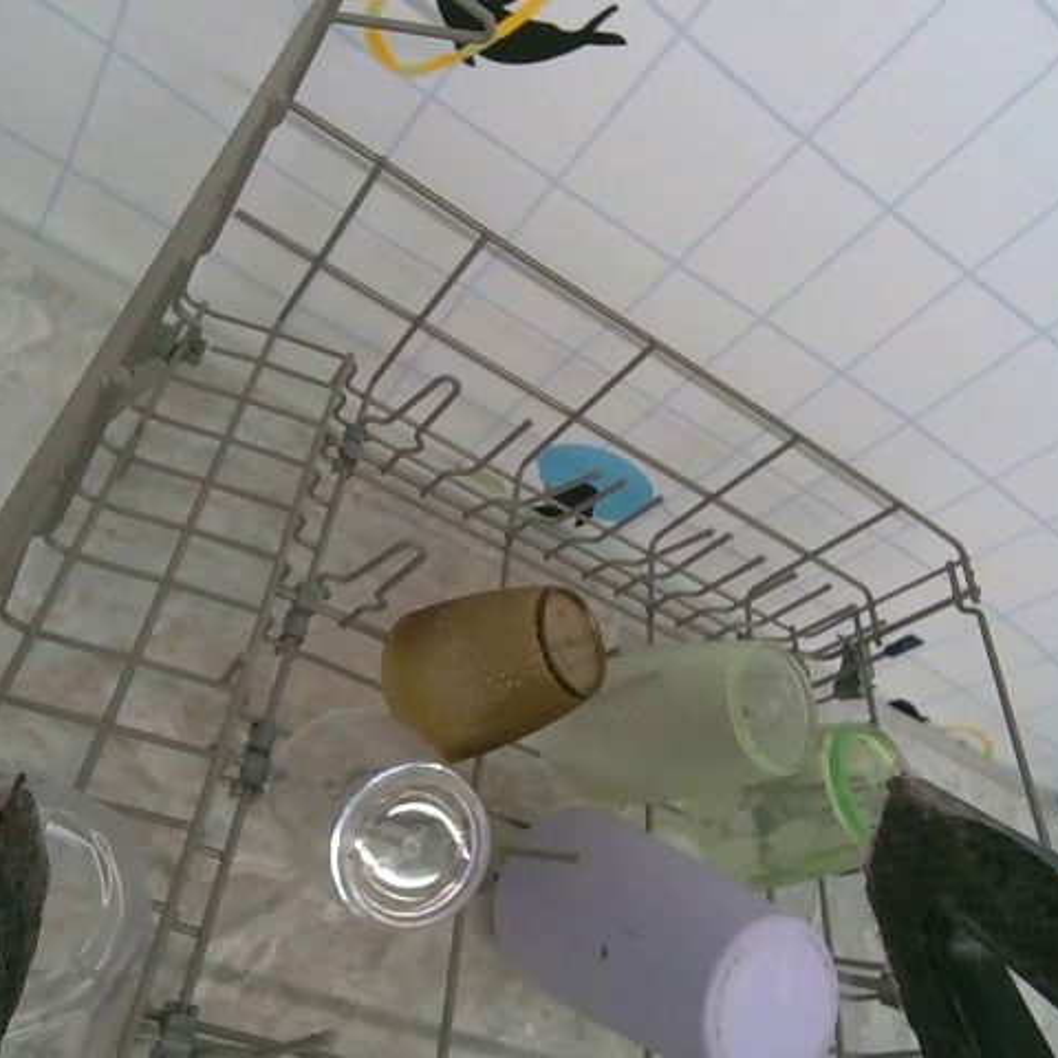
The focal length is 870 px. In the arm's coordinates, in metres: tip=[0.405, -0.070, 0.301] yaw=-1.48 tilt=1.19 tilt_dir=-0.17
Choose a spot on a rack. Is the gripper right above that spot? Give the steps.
Rack: at (283, 461)
Spot straight below the gripper: (96, 1009)
Offset right in the picture ≈ 0.065 m
Offset up in the picture ≈ 0.296 m
Picture right, in the arm's axes = (cos(yaw), sin(yaw)) = (cos(-1.48), sin(-1.48)) = (0.091, -0.996)
Picture up, in the arm's axes = (-sin(yaw), cos(yaw)) = (0.996, 0.091)
Move = offset right · picture right + offset up · picture up = 0.065 · (0.091, -0.996) + 0.296 · (0.996, 0.091) = (0.301, -0.038) m
Target = tip + move = (0.405, -0.070) + (0.301, -0.038) = (0.706, -0.108) m
Distance to move = √(0.301² + (-0.038)²) = 0.303 m
Lined up (within 0.02 m)? 0.303 ≥ 0.02, so no
